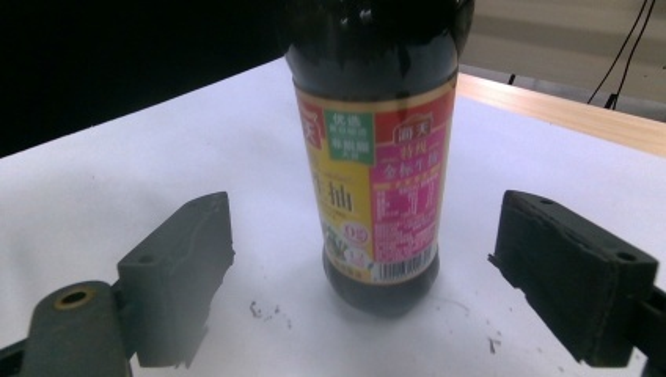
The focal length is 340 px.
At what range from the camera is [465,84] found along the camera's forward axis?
1.467ft

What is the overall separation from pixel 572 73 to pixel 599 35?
13.5 cm

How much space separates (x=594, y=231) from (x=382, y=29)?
70mm

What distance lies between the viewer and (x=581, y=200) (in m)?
0.240

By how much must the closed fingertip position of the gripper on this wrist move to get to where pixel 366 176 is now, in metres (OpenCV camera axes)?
(0.004, -0.011, 0.013)

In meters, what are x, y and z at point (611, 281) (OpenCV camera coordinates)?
(0.052, 0.017, 0.063)

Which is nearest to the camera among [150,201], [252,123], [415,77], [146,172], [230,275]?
[415,77]

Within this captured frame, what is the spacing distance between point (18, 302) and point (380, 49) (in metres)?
0.283

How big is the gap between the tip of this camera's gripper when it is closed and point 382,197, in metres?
0.021

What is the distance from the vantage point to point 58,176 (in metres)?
0.344

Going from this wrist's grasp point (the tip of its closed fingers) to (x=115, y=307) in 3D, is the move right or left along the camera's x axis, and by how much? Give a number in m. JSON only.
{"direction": "left", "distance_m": 0.045}

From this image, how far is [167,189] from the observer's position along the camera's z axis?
30.6 centimetres

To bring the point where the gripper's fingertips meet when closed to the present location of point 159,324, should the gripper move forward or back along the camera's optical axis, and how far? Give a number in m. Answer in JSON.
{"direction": "back", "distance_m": 0.050}

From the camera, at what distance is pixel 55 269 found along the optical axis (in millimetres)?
246

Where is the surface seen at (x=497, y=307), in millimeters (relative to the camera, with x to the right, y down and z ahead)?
(91, 65, 187)

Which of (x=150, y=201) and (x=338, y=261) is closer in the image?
(x=338, y=261)

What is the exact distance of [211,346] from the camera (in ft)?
0.615

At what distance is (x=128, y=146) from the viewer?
376mm

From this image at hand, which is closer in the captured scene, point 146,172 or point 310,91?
point 310,91

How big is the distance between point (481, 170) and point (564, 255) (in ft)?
0.717

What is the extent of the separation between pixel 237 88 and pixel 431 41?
418 mm

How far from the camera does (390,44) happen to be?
9.5 centimetres

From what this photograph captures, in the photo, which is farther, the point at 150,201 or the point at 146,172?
the point at 146,172

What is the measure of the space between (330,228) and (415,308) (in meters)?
0.077

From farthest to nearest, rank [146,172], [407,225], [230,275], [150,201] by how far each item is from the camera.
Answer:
[146,172] → [150,201] → [230,275] → [407,225]

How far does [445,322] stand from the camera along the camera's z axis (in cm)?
18.3

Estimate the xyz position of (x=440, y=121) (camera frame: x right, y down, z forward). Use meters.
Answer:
(0.038, -0.023, 0.119)
